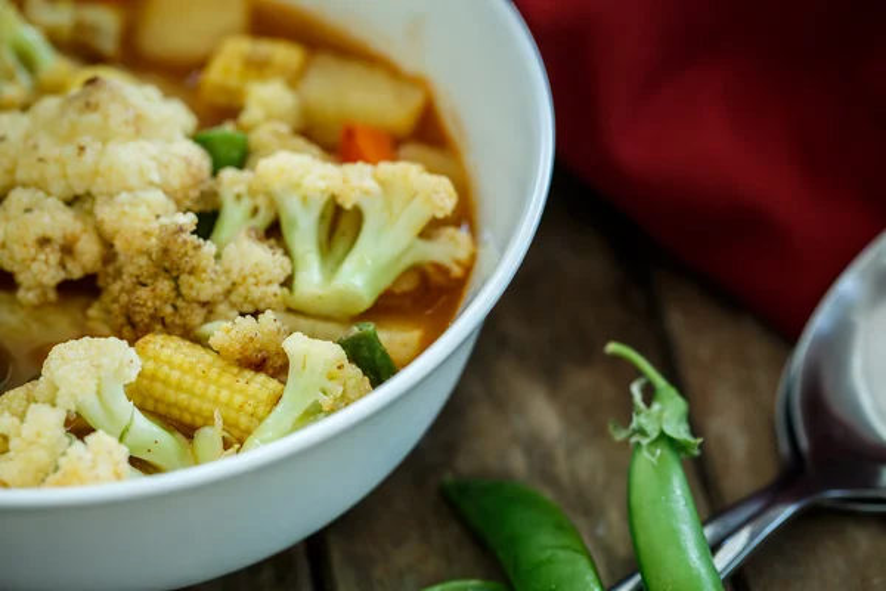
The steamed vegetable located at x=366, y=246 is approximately 0.046 m in width.
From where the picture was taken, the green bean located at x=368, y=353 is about 0.370 m away.
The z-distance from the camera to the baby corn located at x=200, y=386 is 0.357 m.
